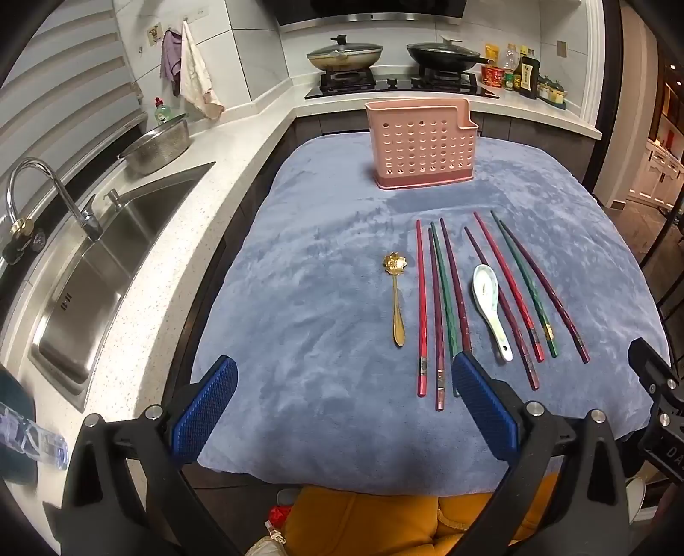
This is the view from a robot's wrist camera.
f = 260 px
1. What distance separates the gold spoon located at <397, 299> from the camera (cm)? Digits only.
29.2
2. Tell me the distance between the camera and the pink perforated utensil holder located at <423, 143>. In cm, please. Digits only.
36.7
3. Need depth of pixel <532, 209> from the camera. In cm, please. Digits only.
34.7
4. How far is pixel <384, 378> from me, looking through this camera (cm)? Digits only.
24.0
